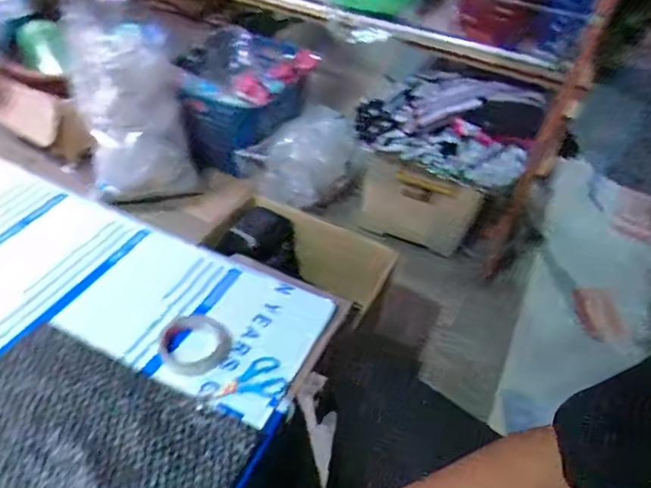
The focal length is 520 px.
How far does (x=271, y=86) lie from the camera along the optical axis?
179.6cm

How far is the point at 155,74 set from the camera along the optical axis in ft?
4.664

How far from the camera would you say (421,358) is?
134.4 centimetres

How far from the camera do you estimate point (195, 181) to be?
1682 mm

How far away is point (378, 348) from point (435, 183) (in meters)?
0.482

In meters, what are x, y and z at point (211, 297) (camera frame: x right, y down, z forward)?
(-0.169, 0.079, 0.772)

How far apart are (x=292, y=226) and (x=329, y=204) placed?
54.2 centimetres

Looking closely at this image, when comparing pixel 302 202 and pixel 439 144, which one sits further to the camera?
pixel 302 202

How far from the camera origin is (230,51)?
191.2cm

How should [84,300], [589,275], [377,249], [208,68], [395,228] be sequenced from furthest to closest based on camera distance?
[208,68] > [589,275] > [395,228] > [377,249] > [84,300]

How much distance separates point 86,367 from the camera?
0.678 meters

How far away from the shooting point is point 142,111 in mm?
1443

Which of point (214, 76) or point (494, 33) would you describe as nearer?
point (494, 33)

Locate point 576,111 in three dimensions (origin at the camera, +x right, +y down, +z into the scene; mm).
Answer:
(604, -320, 1253)

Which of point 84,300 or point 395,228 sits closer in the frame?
point 84,300

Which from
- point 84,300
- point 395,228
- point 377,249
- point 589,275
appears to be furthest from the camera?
point 589,275

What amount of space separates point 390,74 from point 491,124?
1560 mm

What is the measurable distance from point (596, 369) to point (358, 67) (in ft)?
5.925

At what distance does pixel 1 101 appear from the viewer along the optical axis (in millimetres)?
1594

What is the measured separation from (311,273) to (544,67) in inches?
27.98

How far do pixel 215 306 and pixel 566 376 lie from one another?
102.5 cm

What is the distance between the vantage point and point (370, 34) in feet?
4.000

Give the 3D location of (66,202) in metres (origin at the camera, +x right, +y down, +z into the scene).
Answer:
(-0.442, -0.070, 0.890)
